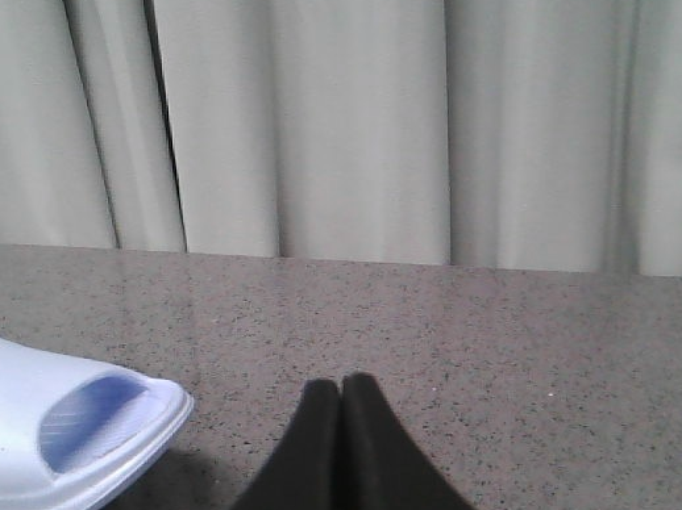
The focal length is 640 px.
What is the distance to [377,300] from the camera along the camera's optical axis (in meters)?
0.54

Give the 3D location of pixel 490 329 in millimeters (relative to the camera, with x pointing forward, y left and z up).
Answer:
(493, -114, -57)

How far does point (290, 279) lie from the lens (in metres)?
0.58

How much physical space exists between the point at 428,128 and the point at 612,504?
0.34 meters

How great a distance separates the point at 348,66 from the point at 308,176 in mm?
113

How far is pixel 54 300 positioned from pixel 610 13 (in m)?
0.52

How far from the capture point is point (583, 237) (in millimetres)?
586

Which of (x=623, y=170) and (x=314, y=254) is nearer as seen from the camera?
(x=623, y=170)

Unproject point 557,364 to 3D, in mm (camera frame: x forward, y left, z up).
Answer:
(445, -149, -76)

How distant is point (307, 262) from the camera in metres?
0.62

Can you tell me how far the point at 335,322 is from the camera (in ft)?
1.67

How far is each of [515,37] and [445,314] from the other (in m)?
0.24

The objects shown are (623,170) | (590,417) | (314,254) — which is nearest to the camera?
(590,417)

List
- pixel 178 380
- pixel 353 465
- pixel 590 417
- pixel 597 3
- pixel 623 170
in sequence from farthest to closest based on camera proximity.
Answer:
pixel 623 170 > pixel 597 3 > pixel 178 380 > pixel 590 417 > pixel 353 465

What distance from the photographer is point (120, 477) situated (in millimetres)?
246

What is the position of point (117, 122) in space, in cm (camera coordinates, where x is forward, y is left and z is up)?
(62.8, 21.7, 12.9)

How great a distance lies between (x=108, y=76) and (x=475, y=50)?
34.2 cm

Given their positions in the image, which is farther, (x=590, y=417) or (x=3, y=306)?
(x=3, y=306)

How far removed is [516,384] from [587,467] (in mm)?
81

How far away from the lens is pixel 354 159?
60.6 cm

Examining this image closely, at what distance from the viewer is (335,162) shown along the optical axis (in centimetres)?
61.6

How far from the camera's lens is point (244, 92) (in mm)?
585

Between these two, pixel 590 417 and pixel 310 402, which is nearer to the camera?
pixel 310 402
